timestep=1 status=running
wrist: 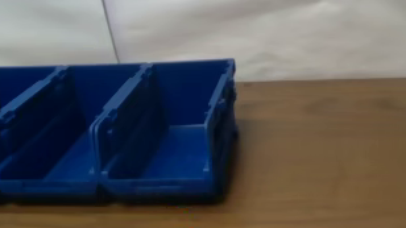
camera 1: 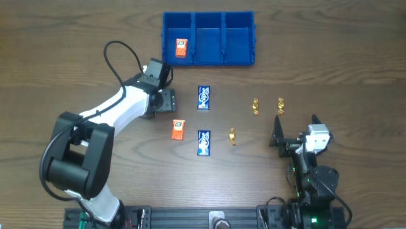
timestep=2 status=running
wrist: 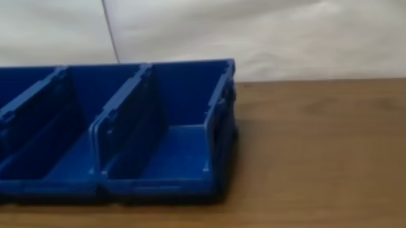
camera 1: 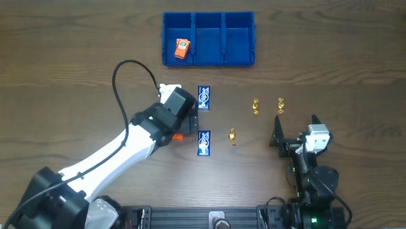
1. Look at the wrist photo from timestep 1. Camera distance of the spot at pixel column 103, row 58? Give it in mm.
around 637 millimeters
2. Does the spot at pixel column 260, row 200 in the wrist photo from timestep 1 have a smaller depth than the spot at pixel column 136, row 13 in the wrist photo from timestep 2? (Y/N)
Y
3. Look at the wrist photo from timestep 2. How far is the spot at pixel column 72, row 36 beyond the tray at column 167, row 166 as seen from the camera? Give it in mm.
around 184 millimeters
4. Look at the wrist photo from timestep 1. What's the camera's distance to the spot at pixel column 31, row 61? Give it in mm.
around 672 millimeters
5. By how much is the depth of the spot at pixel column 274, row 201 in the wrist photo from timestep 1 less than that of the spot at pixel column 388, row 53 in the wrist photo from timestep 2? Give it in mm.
168 millimeters
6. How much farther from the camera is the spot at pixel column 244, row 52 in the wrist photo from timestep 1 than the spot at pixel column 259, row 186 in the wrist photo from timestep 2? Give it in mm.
182 millimeters
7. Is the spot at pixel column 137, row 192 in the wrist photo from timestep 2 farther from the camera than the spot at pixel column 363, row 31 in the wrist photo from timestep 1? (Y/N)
N
